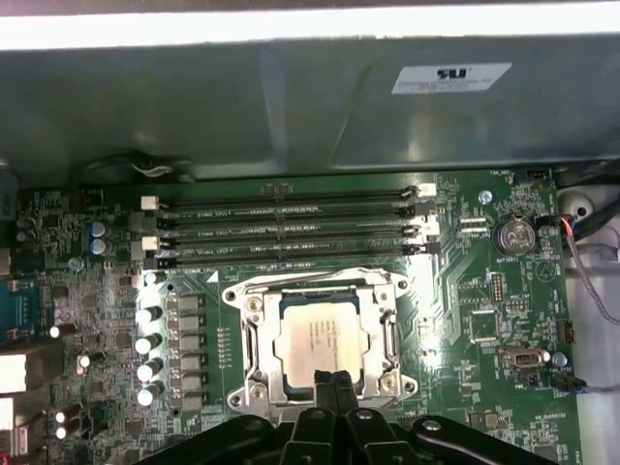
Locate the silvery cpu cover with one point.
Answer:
(254,334)

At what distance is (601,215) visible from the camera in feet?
0.768

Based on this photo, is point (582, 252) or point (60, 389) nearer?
point (60, 389)

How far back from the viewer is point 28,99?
11.1 cm

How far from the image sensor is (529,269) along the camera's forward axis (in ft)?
0.715

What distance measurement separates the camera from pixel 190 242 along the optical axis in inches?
8.05

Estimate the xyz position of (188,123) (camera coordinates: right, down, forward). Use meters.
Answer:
(-0.044, -0.041, 0.139)

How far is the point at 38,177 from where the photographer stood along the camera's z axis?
186 millimetres

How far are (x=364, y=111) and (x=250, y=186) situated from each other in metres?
0.097

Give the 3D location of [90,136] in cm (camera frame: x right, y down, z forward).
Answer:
(-8.3, -3.8, 14.3)

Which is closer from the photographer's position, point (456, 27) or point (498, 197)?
point (456, 27)

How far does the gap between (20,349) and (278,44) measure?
19.3 cm

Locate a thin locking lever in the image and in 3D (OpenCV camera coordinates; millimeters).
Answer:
(320,277), at (5, 22, 208)

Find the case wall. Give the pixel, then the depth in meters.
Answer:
(292,108), 0.128 meters

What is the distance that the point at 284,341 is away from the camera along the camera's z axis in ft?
0.658

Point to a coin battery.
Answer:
[513, 235]

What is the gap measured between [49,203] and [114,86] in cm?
13.3

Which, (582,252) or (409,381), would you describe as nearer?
(409,381)

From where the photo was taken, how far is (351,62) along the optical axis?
98mm

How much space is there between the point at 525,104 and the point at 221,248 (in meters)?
0.154

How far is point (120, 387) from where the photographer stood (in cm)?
20.1
